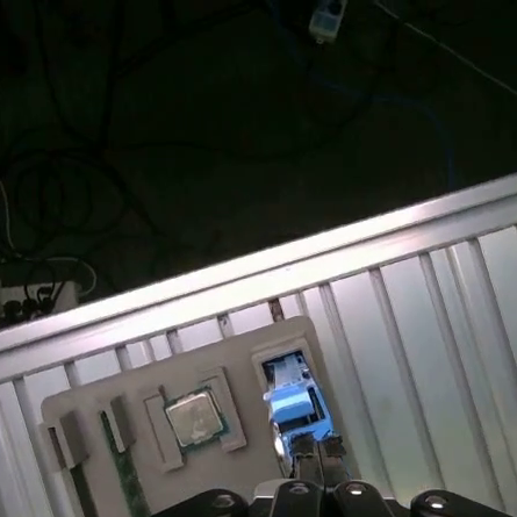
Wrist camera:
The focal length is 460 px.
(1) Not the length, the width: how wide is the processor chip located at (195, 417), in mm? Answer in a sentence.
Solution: The width across the processor chip located at (195, 417) works out to 34 mm.
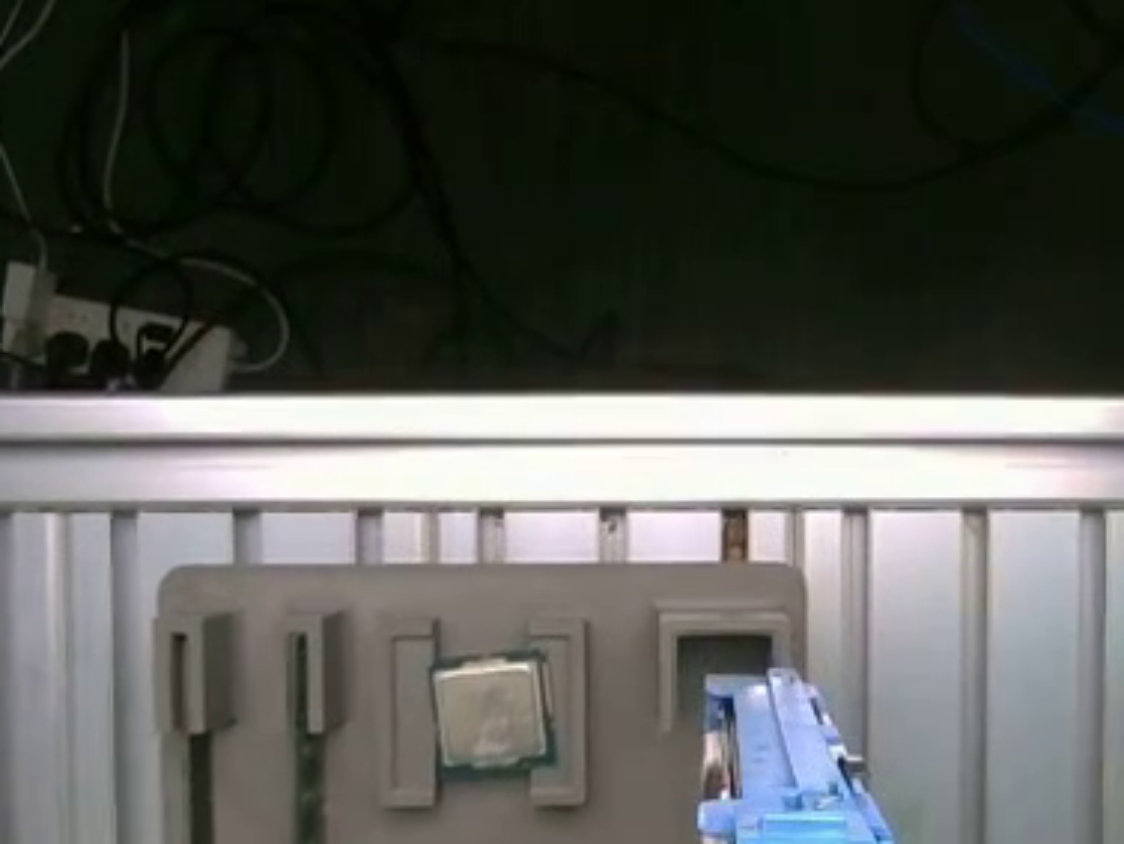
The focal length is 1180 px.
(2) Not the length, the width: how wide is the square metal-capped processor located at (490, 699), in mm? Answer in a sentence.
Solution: The width across the square metal-capped processor located at (490, 699) works out to 35 mm.
